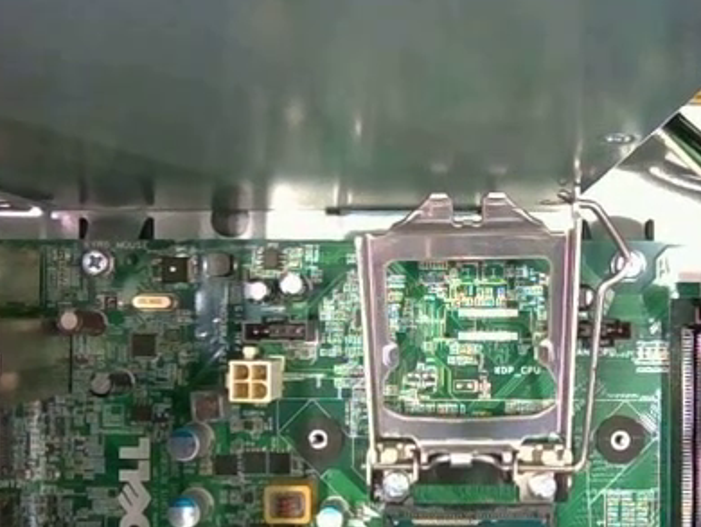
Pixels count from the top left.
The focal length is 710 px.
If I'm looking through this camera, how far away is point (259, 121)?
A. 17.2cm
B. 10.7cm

B.

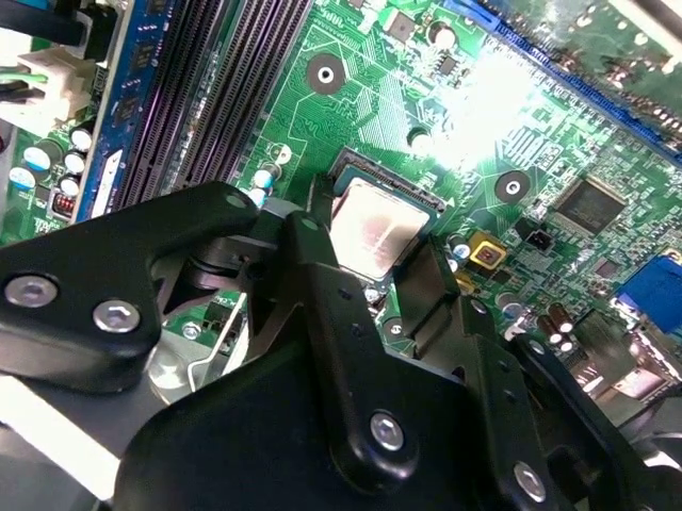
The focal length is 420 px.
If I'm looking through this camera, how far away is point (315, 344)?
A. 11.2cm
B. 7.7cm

B.

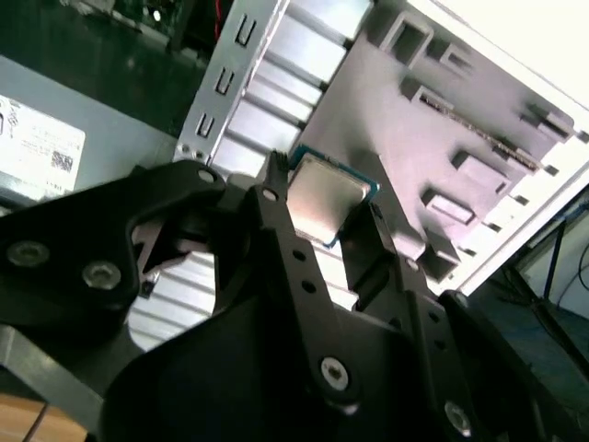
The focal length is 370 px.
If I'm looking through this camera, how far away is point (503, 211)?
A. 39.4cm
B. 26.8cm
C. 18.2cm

A.

